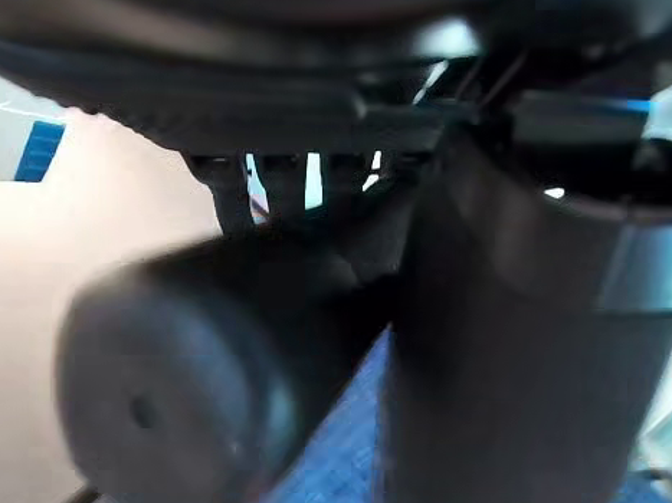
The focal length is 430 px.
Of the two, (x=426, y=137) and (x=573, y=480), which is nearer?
(x=573, y=480)

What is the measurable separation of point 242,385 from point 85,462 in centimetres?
3.2

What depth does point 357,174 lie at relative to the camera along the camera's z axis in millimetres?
117

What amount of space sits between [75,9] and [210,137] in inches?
1.22

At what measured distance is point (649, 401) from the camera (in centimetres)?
5.4

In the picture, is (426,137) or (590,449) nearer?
(590,449)

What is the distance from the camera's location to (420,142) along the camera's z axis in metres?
0.082

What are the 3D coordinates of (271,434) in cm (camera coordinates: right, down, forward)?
(-0.8, 2.2, 5.1)

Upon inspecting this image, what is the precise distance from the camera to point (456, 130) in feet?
0.210

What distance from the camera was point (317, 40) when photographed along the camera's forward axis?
2.19 inches

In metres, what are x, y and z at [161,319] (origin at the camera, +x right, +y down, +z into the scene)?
(-0.021, 0.008, 0.052)

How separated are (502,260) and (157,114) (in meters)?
0.054

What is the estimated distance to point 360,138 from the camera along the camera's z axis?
8.1 centimetres

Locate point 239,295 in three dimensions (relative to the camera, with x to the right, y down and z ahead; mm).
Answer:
(-13, 6, 57)

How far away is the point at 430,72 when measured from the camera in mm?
64

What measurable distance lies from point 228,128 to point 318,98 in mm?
18

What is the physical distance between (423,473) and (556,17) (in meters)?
0.061

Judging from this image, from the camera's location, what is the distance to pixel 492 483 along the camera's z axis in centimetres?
5.6

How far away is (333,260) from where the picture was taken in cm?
7.7

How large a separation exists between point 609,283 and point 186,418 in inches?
2.01
